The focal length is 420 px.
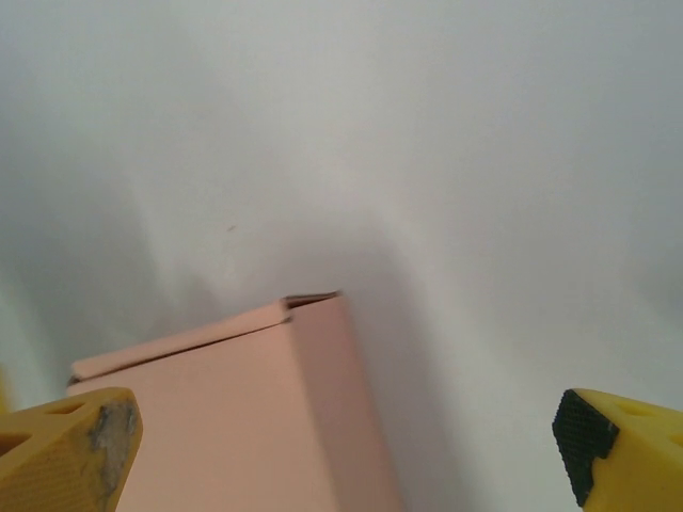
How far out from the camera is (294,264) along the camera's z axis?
0.563 feet

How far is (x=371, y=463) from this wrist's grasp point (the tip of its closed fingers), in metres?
0.066

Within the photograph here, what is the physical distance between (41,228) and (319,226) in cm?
18.3

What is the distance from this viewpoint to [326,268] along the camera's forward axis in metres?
0.166

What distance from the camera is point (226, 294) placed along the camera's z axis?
18.6cm

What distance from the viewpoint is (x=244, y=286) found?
0.596 feet

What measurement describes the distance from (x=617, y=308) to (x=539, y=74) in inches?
3.06

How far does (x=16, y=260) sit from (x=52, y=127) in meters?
0.084

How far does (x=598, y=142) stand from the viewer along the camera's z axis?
127 millimetres

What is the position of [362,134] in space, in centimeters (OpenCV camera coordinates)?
(0.7, -4.6, 15.9)

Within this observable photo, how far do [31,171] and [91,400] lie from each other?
0.733 ft

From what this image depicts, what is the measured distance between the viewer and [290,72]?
17.1cm

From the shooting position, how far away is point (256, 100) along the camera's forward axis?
7.03 inches

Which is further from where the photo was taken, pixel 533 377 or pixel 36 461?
pixel 533 377

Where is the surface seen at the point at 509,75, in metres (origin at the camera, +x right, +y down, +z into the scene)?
(0.055, -0.060, 0.137)

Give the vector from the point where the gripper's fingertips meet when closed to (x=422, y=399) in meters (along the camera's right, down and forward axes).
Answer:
(0.027, 0.016, 0.056)

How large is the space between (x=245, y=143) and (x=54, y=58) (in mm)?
148

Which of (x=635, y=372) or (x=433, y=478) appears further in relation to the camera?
(x=433, y=478)

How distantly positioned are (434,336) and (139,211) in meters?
0.156

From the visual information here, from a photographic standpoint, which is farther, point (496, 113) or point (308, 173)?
point (308, 173)

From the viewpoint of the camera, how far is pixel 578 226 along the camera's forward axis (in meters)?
0.129

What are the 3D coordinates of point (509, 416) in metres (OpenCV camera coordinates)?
(0.055, 0.054, 0.138)

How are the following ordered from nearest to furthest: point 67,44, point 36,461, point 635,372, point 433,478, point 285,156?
point 36,461
point 635,372
point 433,478
point 285,156
point 67,44

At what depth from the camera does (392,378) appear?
155 millimetres

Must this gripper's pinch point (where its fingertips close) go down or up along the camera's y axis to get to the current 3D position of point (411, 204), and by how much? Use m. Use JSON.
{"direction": "up", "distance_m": 0.054}

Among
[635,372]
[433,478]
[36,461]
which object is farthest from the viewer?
[433,478]

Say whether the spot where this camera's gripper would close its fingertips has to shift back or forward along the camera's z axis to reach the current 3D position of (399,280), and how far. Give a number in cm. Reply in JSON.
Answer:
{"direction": "forward", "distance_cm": 6.0}
